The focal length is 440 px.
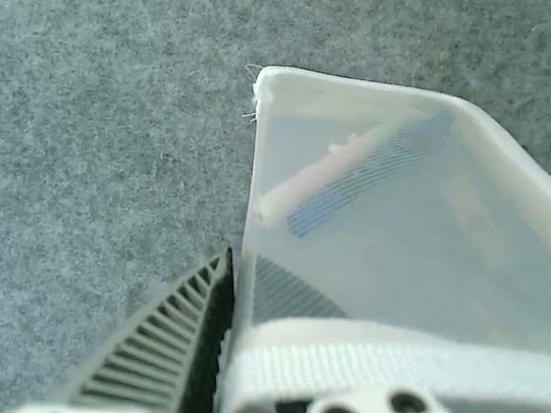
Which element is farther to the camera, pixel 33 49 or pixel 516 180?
pixel 33 49

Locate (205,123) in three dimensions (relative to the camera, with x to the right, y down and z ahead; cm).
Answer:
(-4.0, -4.7, 25.3)

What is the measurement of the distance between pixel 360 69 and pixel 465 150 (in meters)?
0.082

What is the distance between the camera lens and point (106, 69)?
10.09 inches

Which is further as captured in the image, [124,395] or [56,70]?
[56,70]

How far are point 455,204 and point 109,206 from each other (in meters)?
0.185

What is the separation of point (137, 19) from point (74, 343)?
189mm

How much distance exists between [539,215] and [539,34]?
120mm

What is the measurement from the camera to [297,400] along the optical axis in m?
0.063

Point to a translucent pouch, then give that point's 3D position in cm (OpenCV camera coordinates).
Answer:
(390, 231), at (5.0, 1.1, 19.0)

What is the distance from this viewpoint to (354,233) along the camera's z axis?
18.7cm

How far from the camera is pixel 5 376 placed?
25.7 centimetres

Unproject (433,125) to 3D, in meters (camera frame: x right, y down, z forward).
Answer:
(0.072, -0.037, 0.203)

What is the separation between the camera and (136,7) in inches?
10.09

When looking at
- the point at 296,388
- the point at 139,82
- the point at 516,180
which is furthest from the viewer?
the point at 139,82

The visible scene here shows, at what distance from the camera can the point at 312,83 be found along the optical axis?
9.05 inches

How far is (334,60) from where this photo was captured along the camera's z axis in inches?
9.89

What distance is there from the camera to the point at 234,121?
25.2 centimetres
